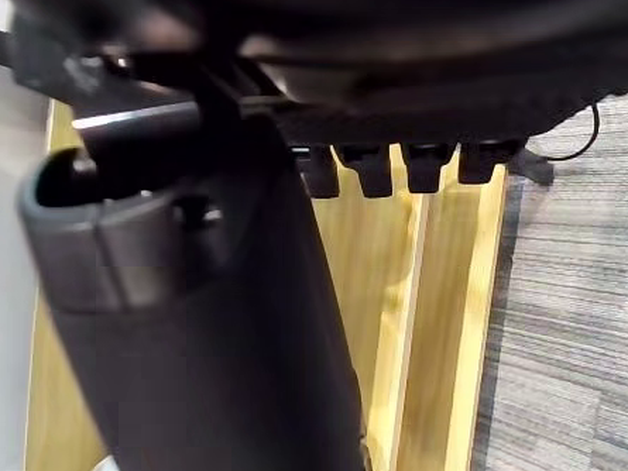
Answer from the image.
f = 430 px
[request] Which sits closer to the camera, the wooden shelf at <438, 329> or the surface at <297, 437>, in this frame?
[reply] surface at <297, 437>
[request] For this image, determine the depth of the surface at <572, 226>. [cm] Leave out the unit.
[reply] 52.1
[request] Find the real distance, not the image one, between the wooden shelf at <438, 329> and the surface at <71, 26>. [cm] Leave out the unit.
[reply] 54.0
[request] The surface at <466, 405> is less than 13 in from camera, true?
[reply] no
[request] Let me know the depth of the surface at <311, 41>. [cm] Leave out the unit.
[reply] 4.9
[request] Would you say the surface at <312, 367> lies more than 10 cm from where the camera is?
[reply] no
